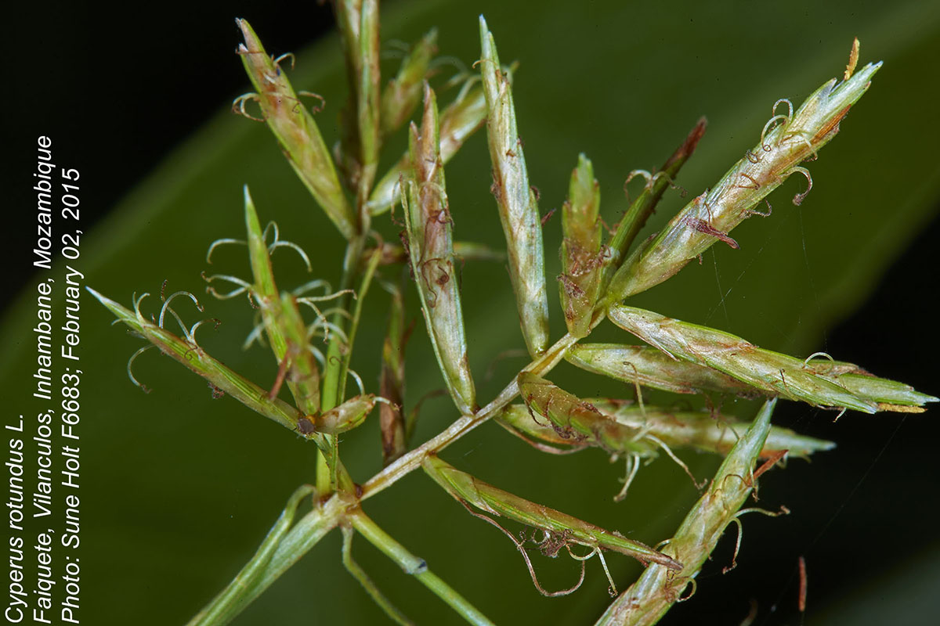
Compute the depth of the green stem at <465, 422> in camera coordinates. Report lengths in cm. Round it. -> That's 5cm.
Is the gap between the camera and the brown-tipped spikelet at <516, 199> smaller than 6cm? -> Yes.
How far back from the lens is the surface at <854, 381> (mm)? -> Estimated at 43mm.
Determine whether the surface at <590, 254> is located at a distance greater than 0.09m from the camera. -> No.
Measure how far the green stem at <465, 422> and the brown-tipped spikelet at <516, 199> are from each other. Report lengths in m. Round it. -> ~0.01m
